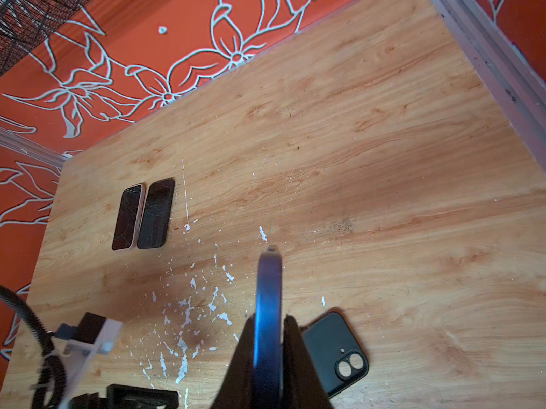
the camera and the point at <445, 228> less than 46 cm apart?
Yes

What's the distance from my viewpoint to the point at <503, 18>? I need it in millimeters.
375 mm

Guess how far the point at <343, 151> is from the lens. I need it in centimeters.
38.7 cm

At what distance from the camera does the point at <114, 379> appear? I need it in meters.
0.434 m

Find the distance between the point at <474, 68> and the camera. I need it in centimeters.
34.2 cm

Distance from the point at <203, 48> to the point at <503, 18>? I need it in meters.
0.585 m

